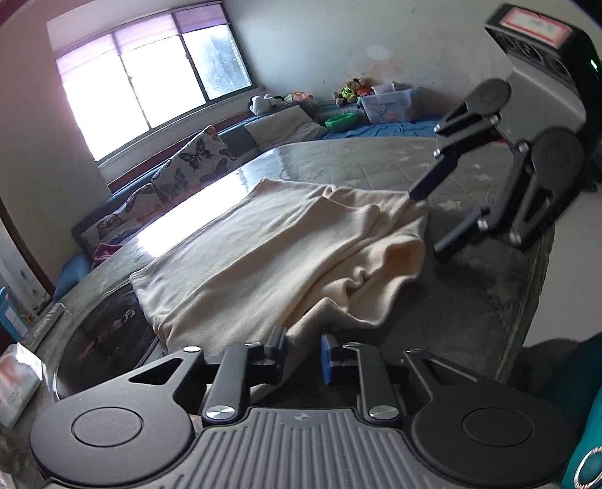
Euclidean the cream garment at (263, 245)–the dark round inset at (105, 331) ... 9.7 inches
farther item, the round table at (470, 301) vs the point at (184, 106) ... The point at (184, 106)
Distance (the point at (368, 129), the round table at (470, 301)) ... 78.6 inches
